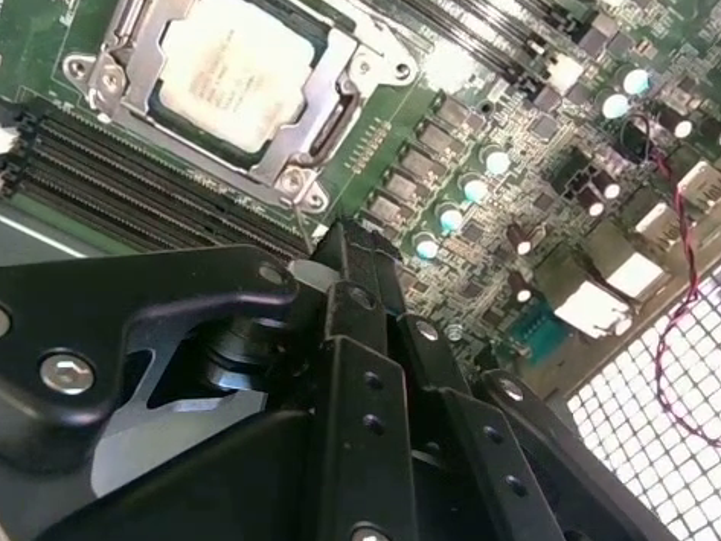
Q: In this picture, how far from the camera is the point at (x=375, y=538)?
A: approx. 64 mm
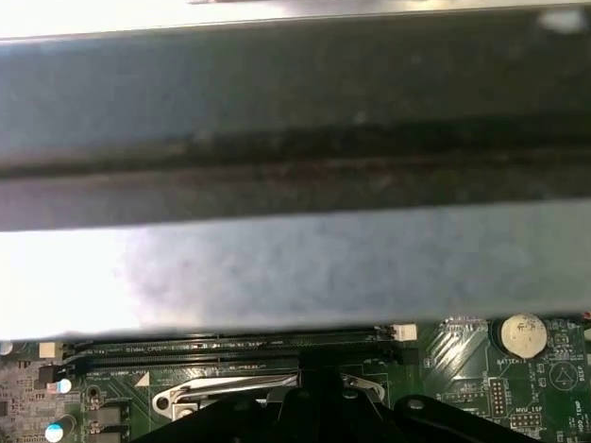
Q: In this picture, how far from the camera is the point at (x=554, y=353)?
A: approx. 165 mm
